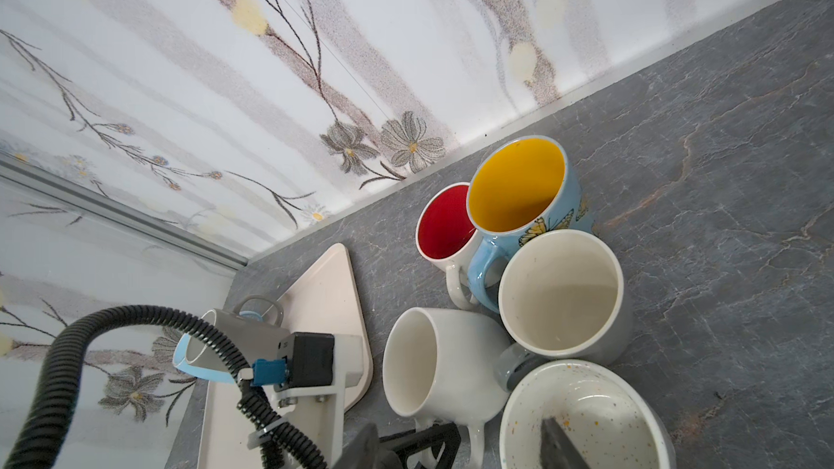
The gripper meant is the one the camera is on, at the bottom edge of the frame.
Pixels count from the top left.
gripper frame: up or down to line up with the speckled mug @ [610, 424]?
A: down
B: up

A: down

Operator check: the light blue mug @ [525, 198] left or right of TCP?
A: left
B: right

B: right

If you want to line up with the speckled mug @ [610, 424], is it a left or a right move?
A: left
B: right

B: right

